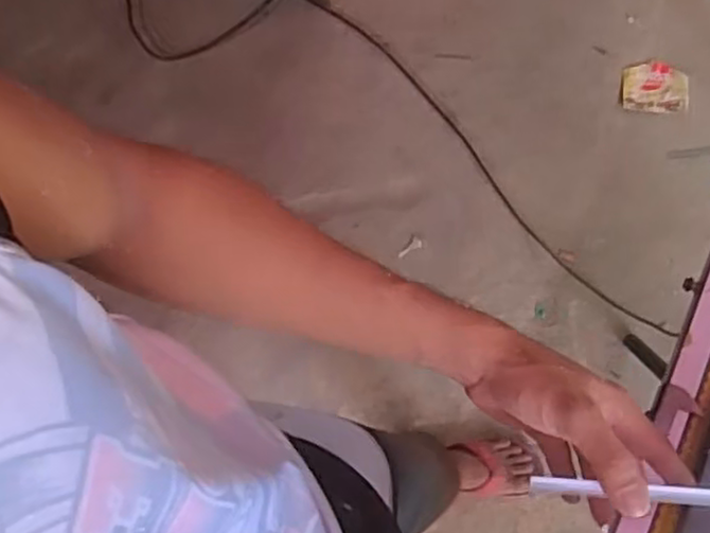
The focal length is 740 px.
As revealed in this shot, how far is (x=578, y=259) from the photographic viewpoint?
1.44 meters

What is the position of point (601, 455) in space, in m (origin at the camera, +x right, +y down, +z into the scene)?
(0.133, 0.102, 0.374)

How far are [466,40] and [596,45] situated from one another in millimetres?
293

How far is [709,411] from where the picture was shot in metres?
0.52

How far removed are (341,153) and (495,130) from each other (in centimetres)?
33.5

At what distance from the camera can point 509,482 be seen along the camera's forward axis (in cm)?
130.2

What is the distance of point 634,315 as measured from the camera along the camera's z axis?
1.37 m

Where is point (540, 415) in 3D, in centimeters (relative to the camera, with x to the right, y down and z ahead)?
(10.7, 8.5, 40.1)

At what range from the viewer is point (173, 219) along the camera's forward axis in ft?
1.36

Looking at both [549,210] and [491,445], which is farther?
[549,210]

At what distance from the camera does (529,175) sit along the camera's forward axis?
1493 millimetres

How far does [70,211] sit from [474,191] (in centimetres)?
125.6

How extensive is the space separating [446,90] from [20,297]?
1429mm

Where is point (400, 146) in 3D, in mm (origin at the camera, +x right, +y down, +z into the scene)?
(106, -249, 1584)

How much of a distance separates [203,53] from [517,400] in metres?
1.51

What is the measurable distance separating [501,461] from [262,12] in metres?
1.09

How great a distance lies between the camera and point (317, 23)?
1.66m

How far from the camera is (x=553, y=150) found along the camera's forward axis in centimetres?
150.9

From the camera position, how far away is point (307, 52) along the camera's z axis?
166.2cm
